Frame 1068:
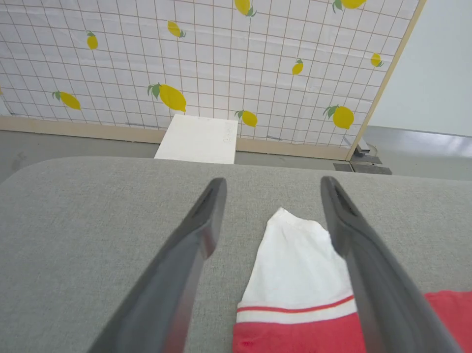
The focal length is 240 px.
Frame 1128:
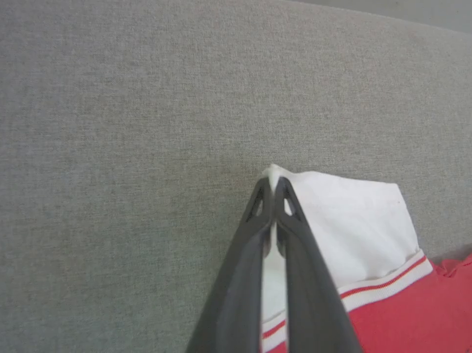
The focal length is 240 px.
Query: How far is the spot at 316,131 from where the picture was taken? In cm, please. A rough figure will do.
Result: 16 cm.
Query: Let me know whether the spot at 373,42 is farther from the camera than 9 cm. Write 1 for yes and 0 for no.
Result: 1
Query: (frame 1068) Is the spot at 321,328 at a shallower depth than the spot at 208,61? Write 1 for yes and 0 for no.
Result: 1
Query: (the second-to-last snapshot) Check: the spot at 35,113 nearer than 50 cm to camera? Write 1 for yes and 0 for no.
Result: 0
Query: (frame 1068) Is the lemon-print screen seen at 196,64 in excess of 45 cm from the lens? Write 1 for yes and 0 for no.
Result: 1
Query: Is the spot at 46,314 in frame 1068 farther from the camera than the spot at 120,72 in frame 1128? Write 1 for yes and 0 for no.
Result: 1
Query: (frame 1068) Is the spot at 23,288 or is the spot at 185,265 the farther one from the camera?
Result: The spot at 23,288.
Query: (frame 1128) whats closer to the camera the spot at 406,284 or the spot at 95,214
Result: The spot at 95,214.
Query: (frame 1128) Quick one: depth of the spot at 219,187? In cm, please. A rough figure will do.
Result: 15 cm.
